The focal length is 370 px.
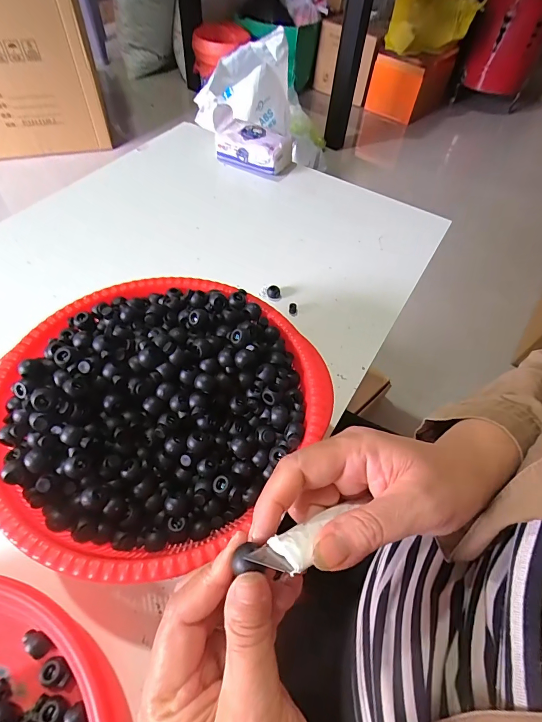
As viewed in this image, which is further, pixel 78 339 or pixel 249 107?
pixel 249 107

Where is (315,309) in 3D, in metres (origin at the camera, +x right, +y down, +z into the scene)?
(0.053, -0.061, 0.445)

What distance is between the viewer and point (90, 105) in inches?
55.07

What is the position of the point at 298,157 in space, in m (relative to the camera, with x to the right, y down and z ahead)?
(0.102, -0.742, 1.359)

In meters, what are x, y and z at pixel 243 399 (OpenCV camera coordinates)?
(-0.022, 0.029, 0.288)

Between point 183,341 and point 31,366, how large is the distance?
0.351 ft

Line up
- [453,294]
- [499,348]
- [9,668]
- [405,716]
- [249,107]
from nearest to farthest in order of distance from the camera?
[405,716], [9,668], [249,107], [453,294], [499,348]

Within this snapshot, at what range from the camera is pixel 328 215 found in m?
0.56

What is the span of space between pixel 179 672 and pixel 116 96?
2564 mm

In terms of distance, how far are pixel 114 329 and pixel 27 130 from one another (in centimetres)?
160.1

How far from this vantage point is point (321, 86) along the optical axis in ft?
6.66

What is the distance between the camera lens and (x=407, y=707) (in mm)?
222

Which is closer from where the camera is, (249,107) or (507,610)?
(507,610)

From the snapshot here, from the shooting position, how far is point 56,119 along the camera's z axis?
1387mm

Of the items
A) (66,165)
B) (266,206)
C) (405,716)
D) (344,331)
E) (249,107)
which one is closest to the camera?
(405,716)

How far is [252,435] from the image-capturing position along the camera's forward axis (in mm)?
288

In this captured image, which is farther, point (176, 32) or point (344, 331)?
point (176, 32)

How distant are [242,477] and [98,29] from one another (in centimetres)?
259.8

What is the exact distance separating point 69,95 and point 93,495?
5.351 ft

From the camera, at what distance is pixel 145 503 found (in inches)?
9.95

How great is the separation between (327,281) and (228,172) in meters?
0.29

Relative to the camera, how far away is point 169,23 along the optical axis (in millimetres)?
1777

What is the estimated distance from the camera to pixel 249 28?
1.76 metres
